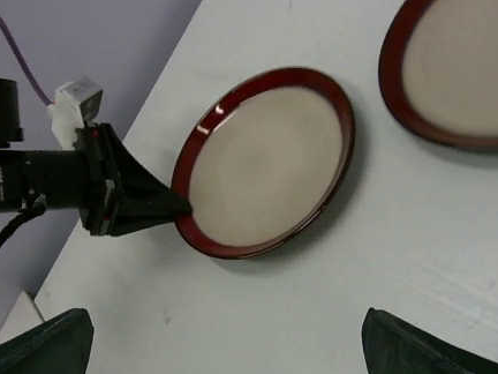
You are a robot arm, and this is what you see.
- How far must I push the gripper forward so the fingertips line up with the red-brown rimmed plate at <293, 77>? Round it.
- 0.34 meters
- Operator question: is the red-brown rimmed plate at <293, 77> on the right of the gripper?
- yes
